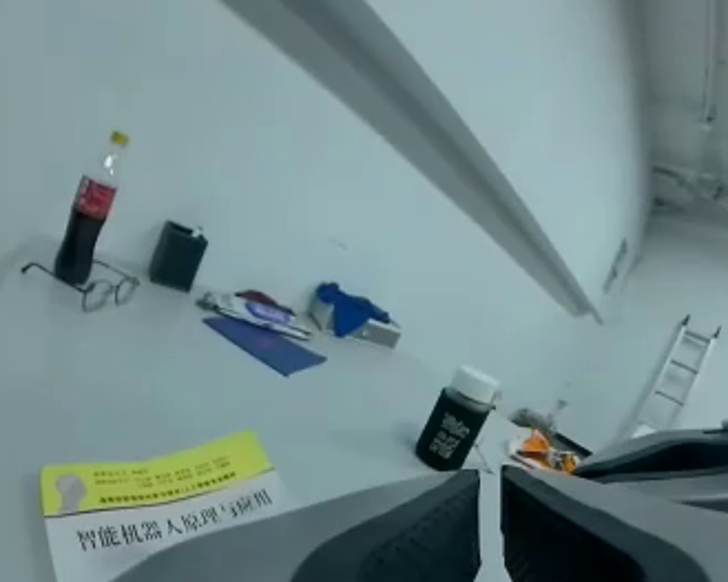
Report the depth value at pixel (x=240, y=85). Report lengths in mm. approximately 762 mm
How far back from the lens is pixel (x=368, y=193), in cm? approximately 107.8 cm
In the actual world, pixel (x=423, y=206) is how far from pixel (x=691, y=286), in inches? approximately 136.4 in
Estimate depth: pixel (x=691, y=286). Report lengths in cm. approximately 245.8 cm
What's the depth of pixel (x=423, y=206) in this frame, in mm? approximately 1228 mm
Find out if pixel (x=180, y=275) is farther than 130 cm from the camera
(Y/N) N
